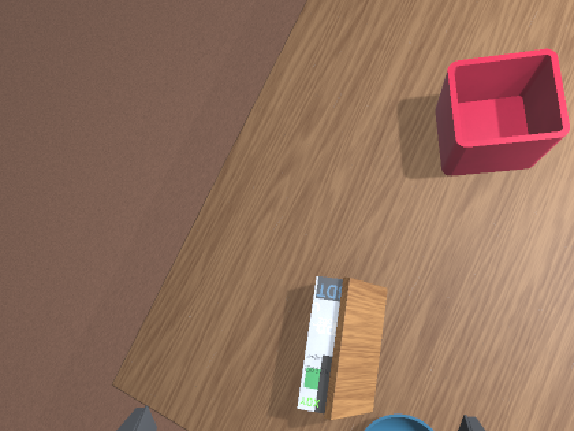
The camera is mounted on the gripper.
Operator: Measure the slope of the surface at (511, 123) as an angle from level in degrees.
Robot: 0°
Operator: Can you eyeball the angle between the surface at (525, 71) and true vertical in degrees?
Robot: 0°
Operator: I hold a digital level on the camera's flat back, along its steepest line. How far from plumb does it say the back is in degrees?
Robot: 70°
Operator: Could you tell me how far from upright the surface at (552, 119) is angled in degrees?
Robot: 0°
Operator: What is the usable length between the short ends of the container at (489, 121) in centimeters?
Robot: 9.6 cm
